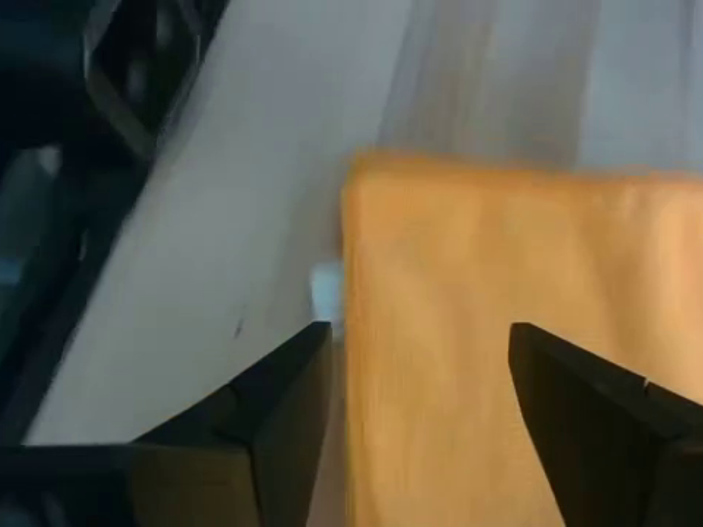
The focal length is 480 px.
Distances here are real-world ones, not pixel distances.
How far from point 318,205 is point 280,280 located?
0.028m

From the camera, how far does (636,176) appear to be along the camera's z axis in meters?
0.173

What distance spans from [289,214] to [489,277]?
69 millimetres

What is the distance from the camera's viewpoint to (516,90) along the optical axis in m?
0.178

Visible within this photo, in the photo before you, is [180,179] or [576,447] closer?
[576,447]

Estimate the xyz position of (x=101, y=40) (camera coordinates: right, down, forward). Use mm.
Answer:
(-56, -50, 111)

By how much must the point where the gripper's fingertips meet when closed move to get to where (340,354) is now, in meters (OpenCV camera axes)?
(-0.022, 0.010, 0.038)

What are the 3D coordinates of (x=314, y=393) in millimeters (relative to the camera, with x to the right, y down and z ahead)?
(-7, 24, 88)

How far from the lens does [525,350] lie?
0.316ft

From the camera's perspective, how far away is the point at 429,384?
0.143 metres

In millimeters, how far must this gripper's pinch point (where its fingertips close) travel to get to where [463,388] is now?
44

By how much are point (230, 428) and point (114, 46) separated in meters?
0.098

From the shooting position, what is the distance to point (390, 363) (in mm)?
143

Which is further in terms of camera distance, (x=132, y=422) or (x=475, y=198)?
(x=475, y=198)

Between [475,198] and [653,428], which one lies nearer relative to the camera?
[653,428]

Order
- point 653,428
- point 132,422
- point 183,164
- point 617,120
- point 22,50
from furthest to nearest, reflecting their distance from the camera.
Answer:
point 617,120 → point 183,164 → point 132,422 → point 22,50 → point 653,428

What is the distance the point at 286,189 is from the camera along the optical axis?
15.9 cm

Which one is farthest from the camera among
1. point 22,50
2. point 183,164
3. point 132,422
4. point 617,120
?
point 617,120

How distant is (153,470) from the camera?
0.039 metres

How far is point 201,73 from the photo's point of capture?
166 mm

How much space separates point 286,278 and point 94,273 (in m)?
0.055

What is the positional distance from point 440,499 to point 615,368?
79mm

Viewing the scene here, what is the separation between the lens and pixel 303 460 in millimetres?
84

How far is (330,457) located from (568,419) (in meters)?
0.081

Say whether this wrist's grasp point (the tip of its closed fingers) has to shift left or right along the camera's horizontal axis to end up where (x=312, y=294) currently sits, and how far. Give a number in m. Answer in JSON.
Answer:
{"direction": "left", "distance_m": 0.031}

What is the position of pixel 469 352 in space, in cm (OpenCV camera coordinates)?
(3.7, 2.8, 14.7)

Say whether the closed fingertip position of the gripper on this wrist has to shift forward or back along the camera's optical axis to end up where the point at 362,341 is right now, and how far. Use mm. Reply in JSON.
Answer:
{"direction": "forward", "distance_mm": 35}
